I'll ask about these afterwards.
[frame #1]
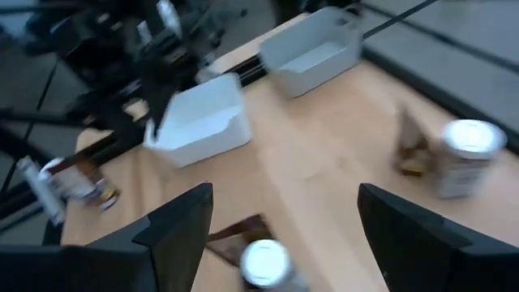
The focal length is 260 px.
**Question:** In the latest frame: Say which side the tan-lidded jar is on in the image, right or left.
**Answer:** right

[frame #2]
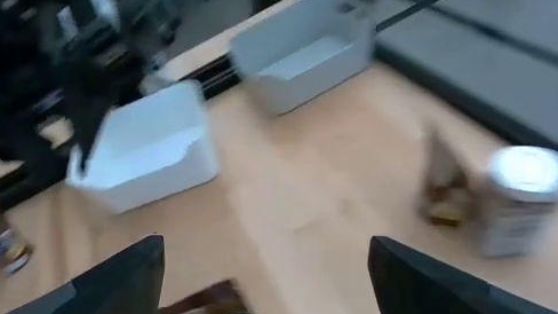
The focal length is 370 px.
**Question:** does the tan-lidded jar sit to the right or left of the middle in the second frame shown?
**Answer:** right

